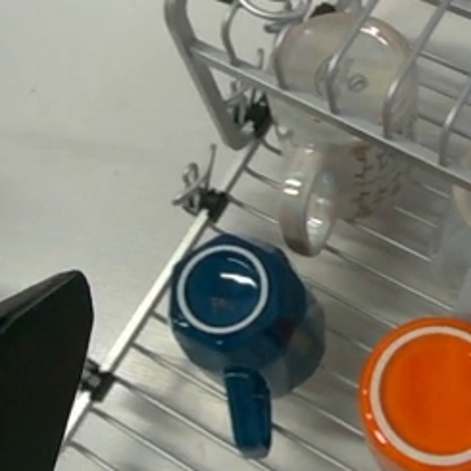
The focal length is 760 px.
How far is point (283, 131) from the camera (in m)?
0.44
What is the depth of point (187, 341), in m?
0.39
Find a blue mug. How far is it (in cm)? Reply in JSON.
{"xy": [247, 320], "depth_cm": 38.0}
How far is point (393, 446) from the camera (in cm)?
37.4
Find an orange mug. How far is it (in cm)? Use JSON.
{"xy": [439, 400], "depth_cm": 38.2}
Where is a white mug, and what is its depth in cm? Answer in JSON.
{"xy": [341, 175], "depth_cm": 44.1}
